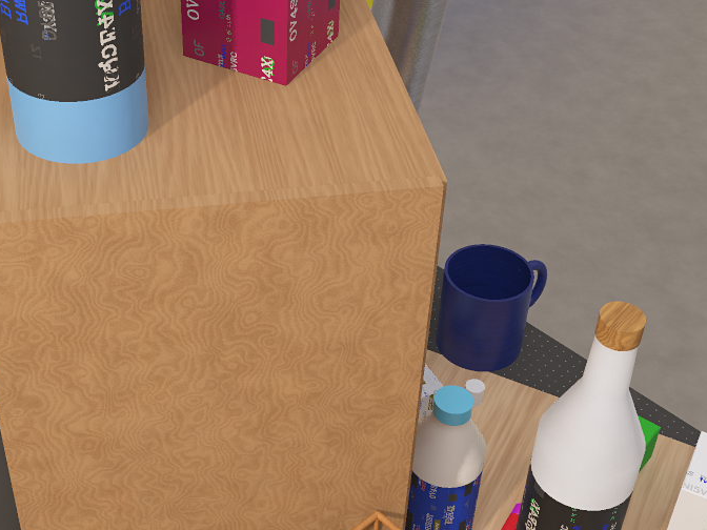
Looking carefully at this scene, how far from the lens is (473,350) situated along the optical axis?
114.5cm

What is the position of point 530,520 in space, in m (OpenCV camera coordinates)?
(0.132, 0.190, 0.887)

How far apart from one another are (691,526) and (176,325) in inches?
16.26

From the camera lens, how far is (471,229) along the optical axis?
2.344m

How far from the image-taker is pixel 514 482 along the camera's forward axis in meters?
1.056

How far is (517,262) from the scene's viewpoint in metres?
1.162

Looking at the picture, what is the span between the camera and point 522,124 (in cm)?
264.8

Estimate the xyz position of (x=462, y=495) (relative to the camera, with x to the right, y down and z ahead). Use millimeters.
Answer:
(85, 181, 932)

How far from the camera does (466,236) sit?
232.8 cm

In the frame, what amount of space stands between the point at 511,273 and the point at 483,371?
0.101 m

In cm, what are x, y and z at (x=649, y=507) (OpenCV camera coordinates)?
(25.8, 21.1, 104.2)

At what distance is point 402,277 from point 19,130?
0.764 feet

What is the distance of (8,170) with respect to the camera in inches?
25.49

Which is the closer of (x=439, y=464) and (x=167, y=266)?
(x=167, y=266)

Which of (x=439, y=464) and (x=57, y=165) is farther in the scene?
(x=439, y=464)

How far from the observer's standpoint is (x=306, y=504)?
2.651 ft

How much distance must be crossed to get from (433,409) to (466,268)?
301mm

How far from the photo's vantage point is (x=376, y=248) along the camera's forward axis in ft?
2.212

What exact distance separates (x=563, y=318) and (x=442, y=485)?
1276mm

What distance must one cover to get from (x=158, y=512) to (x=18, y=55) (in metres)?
0.322
